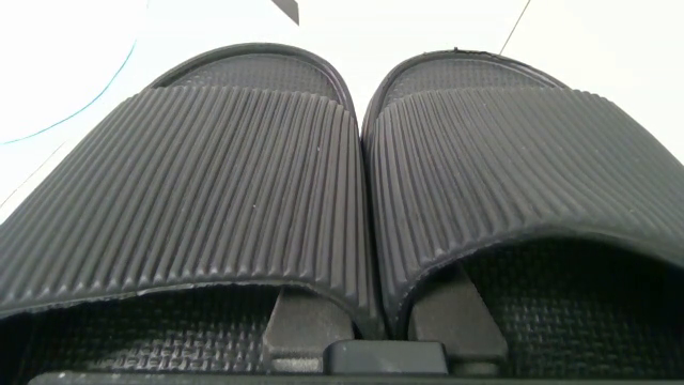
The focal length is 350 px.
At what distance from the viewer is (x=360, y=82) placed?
0.942 feet

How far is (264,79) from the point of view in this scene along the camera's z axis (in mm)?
158

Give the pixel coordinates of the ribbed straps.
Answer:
(246, 182)
